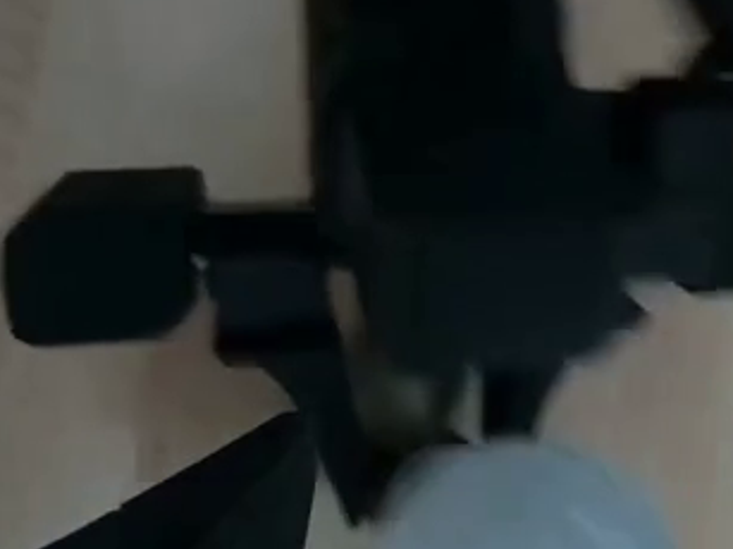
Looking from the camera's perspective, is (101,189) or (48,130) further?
(48,130)

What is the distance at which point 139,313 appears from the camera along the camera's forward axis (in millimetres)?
164

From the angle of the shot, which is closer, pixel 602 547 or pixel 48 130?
pixel 602 547

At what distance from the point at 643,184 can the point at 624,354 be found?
6.87 inches

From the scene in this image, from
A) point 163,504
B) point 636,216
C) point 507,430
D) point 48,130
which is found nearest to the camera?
point 163,504

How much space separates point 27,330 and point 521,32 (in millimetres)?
111

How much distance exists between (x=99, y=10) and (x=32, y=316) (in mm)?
129

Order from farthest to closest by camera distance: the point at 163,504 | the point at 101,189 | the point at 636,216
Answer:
the point at 101,189 → the point at 636,216 → the point at 163,504

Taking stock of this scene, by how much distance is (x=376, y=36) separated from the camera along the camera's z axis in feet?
0.462

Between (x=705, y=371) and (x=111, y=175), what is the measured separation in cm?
21.7

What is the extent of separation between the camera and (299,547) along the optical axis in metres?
0.100

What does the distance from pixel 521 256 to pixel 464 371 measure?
2.3 centimetres

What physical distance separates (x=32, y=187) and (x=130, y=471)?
9.2 centimetres

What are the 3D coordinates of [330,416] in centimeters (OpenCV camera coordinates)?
(-0.9, 3.6, 19.9)

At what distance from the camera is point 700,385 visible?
27.8 centimetres

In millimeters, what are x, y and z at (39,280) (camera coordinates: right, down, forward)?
(-63, 1, 161)

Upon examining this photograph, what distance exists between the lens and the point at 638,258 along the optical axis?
4.74 inches

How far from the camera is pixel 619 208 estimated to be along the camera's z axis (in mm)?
113

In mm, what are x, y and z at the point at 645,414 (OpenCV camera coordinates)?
(103, 51, 275)

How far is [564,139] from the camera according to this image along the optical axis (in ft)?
0.378

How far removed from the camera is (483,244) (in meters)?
0.113

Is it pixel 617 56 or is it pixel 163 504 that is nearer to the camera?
pixel 163 504

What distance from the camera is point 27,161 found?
0.248 m
